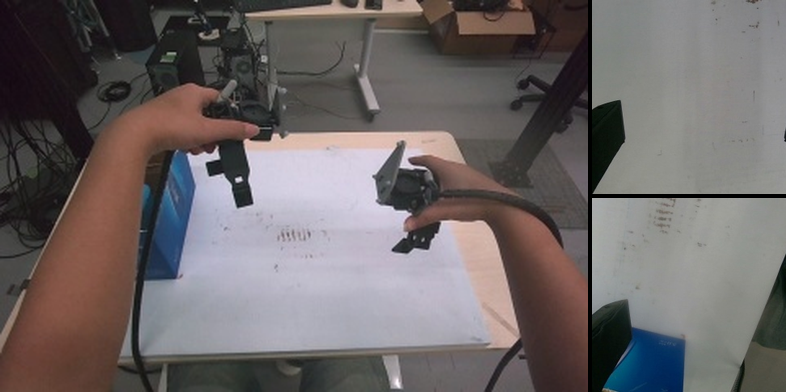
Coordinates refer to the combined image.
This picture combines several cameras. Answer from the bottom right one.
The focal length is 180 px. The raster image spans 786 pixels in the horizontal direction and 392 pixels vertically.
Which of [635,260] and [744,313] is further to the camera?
[744,313]

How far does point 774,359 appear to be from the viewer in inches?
46.76

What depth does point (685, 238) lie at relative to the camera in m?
0.320

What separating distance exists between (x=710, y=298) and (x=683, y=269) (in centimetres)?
7.8

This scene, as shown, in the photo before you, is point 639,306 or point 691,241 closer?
point 691,241

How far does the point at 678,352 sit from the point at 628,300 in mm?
141

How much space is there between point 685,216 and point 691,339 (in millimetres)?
242

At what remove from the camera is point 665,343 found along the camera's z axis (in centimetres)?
33.7

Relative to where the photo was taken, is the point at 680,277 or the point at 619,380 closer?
the point at 619,380

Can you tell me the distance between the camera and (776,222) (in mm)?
315

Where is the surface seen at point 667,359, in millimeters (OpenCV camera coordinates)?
(-36, 108, 294)

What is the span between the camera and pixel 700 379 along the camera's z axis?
40.1cm

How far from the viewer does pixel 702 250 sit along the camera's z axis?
12.84 inches

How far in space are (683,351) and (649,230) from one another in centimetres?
23.0

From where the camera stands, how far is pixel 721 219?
1.025 feet

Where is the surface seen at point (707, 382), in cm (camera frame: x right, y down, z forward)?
(4.2, 20.3, 40.4)

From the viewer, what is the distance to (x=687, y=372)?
1.297ft
